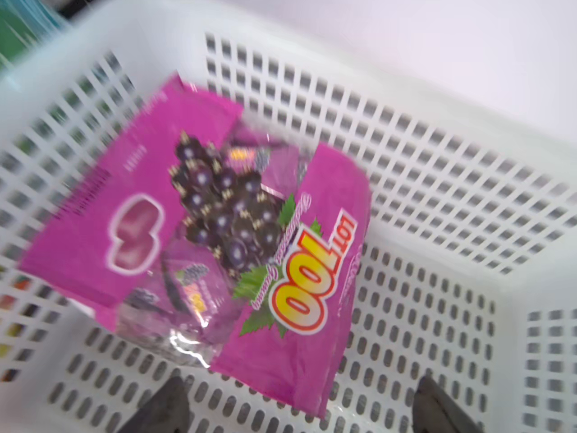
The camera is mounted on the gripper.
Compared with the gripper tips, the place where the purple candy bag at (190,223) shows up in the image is higher.
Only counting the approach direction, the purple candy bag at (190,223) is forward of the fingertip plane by 80 mm.
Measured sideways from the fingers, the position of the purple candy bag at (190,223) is 57 mm left.
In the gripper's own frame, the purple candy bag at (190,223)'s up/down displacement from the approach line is 18 mm up.
